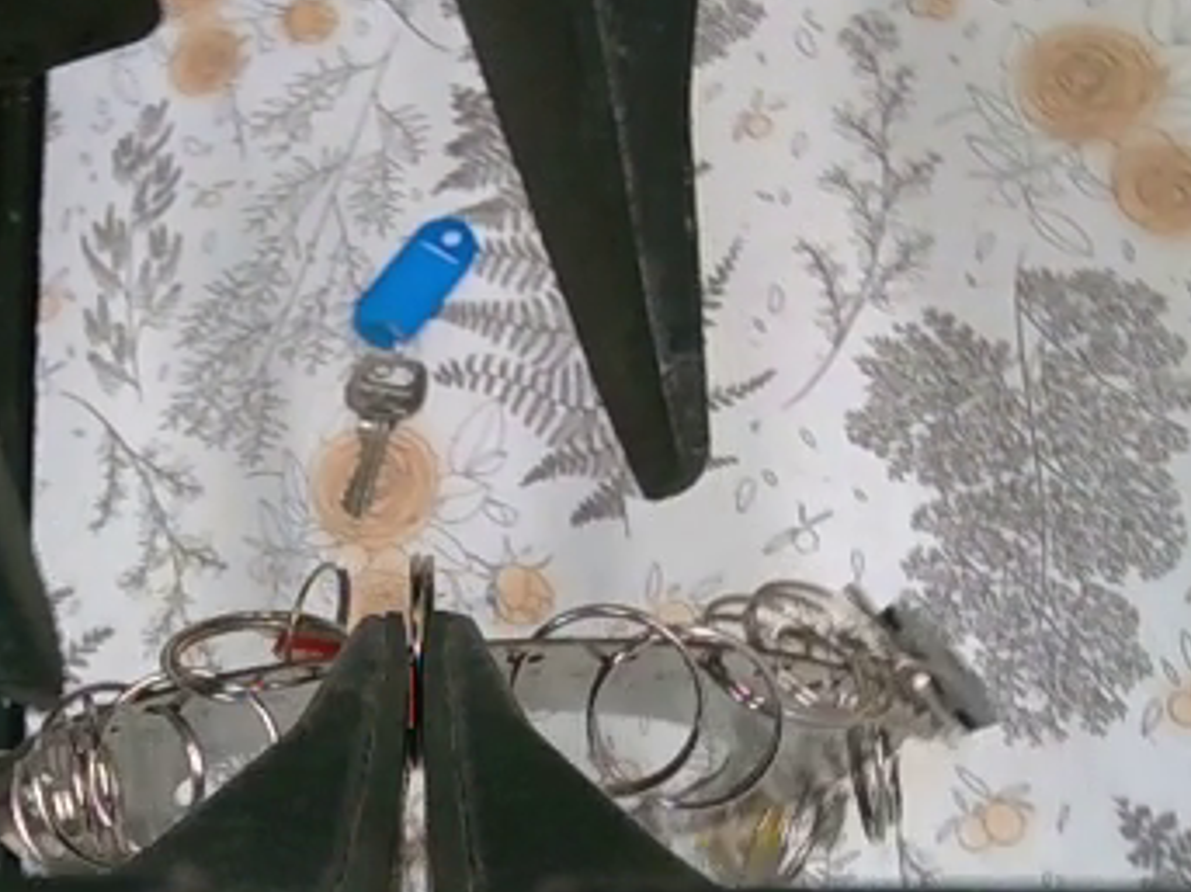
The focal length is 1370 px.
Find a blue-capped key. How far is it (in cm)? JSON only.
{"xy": [404, 300], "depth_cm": 42.0}
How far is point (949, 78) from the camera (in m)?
0.404
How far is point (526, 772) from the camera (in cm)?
9.7
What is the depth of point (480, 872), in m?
0.079
